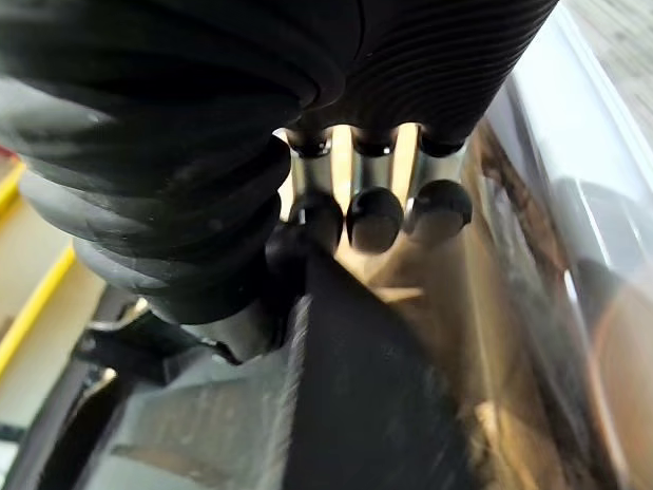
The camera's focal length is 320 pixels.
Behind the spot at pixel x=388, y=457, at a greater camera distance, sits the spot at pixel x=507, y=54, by 0.9 in.
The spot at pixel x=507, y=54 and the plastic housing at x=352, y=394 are 3.3 in apart.
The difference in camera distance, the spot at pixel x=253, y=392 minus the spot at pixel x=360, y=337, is 1.8 in.
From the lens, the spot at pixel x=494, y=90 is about 3.6 in away.
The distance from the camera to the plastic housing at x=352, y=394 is 2.3 in.
